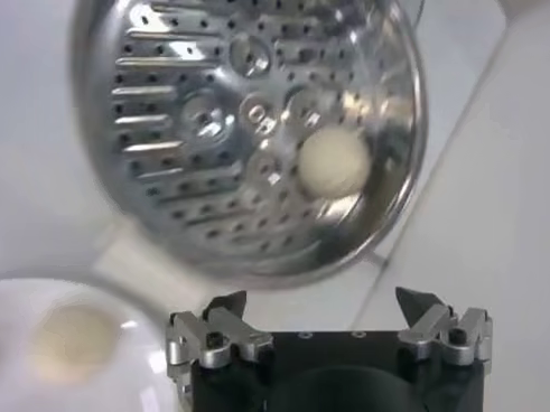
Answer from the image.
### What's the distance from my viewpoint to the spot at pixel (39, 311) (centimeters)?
I'd estimate 40.9 centimeters.

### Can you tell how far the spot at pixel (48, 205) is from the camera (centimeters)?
It's roughly 42.1 centimeters from the lens.

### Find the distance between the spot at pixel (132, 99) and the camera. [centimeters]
About 31.0 centimeters.

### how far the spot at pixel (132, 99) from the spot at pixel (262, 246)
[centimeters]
Roughly 17.0 centimeters in a straight line.

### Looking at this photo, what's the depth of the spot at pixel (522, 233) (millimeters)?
The depth is 457 millimeters.

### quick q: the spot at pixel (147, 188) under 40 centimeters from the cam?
Yes

